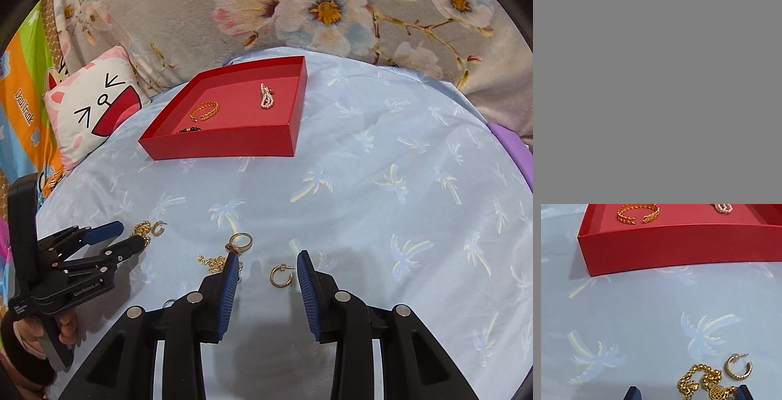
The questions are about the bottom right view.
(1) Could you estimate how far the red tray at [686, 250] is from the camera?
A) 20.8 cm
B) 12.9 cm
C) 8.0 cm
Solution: A
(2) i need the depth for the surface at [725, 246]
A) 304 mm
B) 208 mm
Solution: B
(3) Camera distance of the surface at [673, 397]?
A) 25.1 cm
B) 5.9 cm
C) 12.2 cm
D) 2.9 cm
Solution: C
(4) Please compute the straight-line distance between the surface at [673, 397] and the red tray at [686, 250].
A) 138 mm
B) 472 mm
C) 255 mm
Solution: A
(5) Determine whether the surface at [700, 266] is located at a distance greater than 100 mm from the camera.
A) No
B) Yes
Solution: B
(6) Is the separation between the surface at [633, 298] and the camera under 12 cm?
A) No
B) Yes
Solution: A
